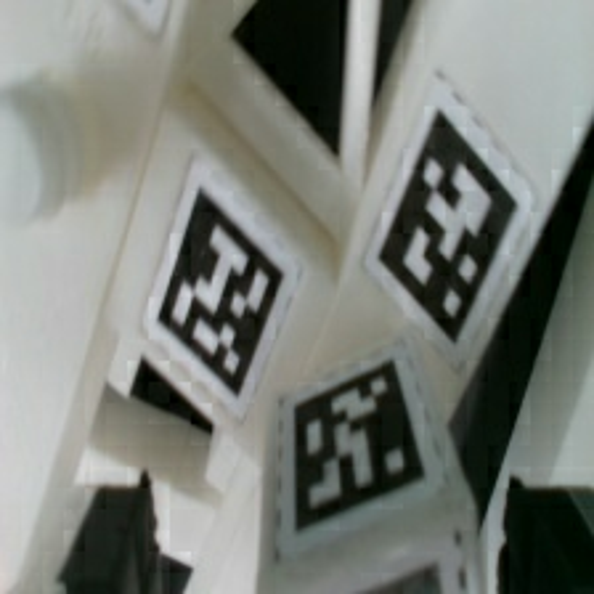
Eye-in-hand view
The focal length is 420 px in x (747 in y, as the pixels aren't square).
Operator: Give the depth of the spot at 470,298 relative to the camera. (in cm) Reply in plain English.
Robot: 8.8 cm, roughly.
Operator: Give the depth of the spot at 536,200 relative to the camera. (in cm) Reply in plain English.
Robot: 8.4 cm, roughly.
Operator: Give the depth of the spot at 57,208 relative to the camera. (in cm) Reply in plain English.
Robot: 7.9 cm, roughly.
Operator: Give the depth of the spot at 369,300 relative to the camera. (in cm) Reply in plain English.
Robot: 8.9 cm, roughly.
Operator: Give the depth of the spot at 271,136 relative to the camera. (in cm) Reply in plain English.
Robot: 9.0 cm, roughly.
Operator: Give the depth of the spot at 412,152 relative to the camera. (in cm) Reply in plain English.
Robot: 8.3 cm, roughly.
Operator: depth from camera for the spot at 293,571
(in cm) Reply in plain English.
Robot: Its depth is about 6.0 cm.
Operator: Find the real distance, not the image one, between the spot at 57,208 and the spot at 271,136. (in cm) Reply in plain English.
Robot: Somewhere around 4.2 cm.
